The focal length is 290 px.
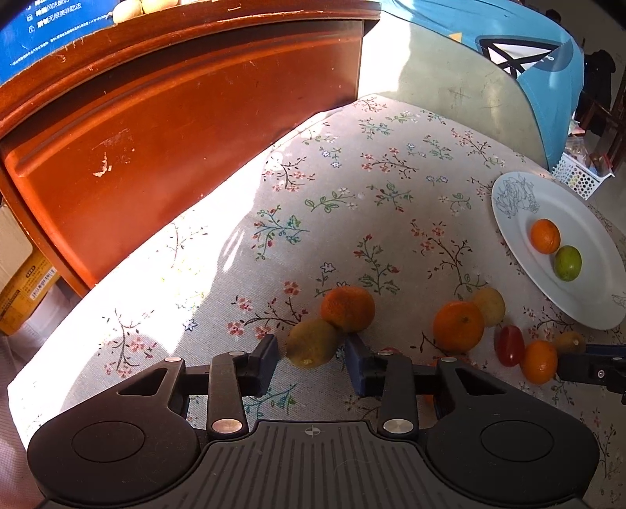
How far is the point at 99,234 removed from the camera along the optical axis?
18.3 centimetres

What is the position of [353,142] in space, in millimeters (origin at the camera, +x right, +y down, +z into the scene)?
(44, -144, 304)

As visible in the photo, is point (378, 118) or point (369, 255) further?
point (378, 118)

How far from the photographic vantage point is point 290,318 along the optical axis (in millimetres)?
183

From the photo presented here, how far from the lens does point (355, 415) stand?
5.78 inches

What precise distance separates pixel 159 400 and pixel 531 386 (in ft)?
0.702

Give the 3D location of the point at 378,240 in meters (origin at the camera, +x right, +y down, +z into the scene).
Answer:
(0.050, -0.023, 0.223)

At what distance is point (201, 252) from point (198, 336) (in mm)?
70

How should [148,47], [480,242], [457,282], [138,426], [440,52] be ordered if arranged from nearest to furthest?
[138,426], [148,47], [457,282], [480,242], [440,52]

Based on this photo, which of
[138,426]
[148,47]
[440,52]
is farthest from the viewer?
[440,52]

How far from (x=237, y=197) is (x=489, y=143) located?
1.088 feet

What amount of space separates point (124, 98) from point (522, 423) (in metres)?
0.256

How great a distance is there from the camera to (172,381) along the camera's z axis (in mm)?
76

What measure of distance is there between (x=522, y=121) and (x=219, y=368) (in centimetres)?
43.6

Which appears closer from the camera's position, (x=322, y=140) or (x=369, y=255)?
(x=369, y=255)

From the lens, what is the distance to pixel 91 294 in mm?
185

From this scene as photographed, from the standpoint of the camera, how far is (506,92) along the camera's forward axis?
27.2cm

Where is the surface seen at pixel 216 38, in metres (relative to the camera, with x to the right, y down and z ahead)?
(-0.078, -0.184, 0.169)

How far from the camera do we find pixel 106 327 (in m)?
0.170

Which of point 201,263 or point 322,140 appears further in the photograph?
point 322,140

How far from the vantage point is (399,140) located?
315mm

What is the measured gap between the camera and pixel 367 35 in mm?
329

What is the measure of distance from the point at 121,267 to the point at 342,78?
0.358 metres
